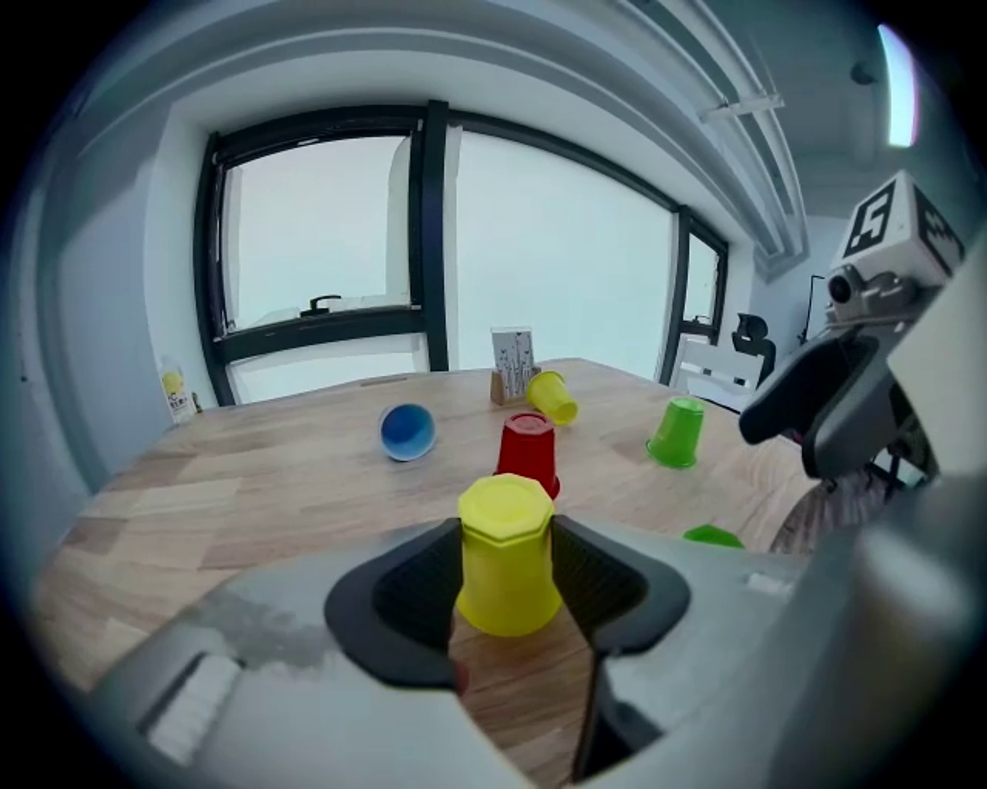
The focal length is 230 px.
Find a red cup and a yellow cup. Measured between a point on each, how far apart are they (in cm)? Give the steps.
Red cup: at (526, 439), depth ~ 19.6 cm
Yellow cup: at (549, 395), depth ~ 35.9 cm
Offset across the image ~ 7.0 cm
Depth offset = 35.9 - 19.6 = 16.3 cm
Distance = sqrt(offset across the image**2 + depth offset**2) = sqrt(7.0**2 + 16.3**2) = 17.7 cm
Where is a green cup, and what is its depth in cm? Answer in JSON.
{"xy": [673, 443], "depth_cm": 25.3}
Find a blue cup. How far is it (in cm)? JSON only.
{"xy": [406, 426], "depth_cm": 28.9}
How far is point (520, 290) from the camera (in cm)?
99.7
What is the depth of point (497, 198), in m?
0.81
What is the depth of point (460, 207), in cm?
77.2
